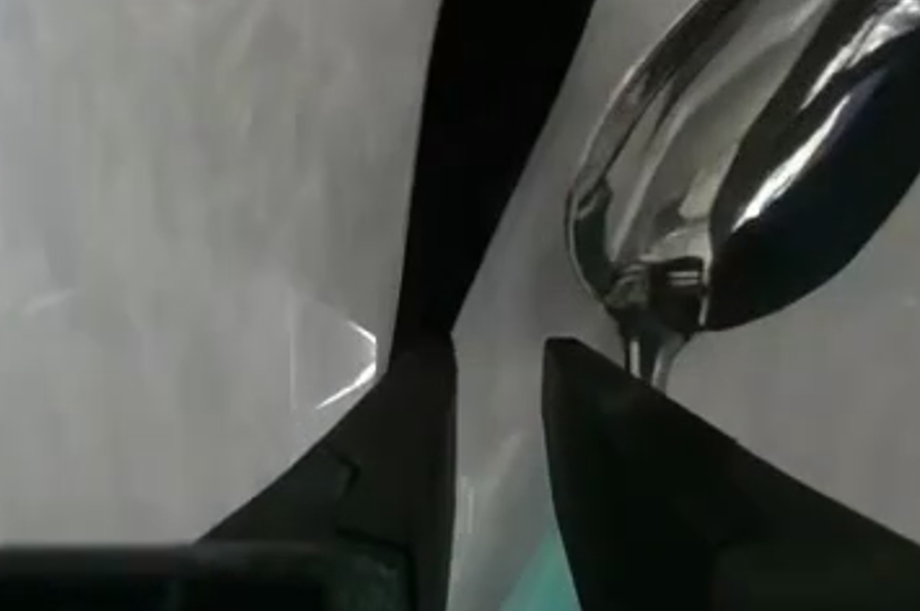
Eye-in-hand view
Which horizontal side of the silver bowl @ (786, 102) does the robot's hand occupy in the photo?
Left.
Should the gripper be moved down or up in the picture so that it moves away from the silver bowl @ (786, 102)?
Down.
